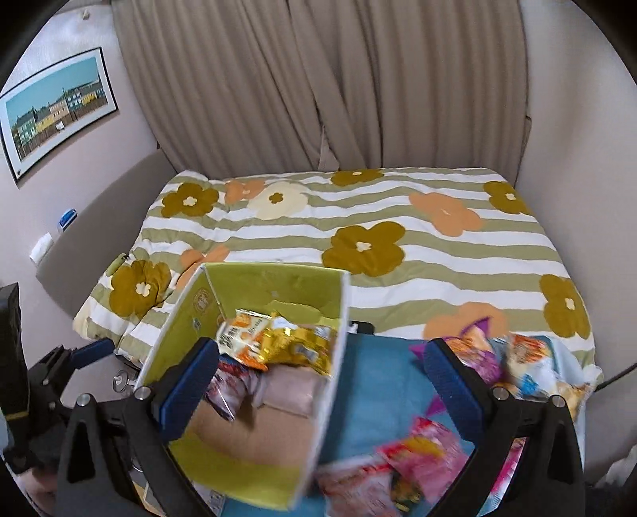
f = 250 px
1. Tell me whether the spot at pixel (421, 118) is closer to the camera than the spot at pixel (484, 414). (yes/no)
no
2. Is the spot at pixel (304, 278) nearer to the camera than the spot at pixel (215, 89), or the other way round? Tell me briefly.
It looks like the spot at pixel (304, 278) is nearer.
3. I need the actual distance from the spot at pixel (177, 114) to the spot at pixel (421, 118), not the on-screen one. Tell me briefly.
Around 136.2 cm, point to point.
